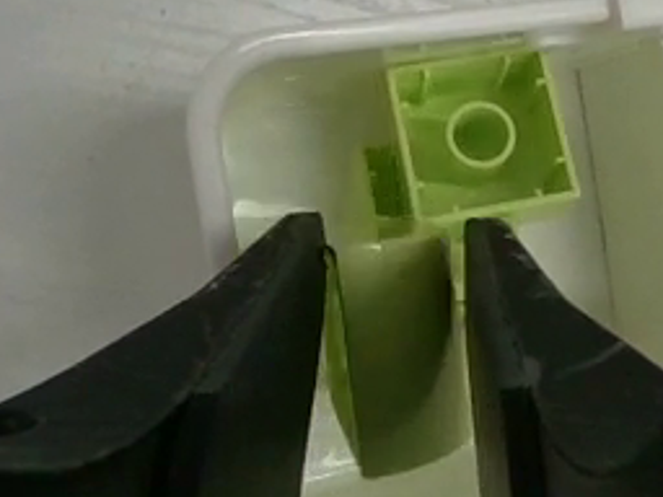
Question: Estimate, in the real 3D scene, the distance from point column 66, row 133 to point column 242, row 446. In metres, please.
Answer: Close to 0.128 m.

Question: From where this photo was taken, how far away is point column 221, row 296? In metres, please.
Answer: It's 0.112 m away.

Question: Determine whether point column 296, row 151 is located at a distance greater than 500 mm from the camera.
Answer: No.

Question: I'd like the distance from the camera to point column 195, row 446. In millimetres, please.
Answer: It's about 75 mm away.

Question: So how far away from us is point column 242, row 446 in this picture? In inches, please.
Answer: Looks like 3.6 in.

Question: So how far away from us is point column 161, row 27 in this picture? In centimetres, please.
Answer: Its depth is about 20.9 cm.

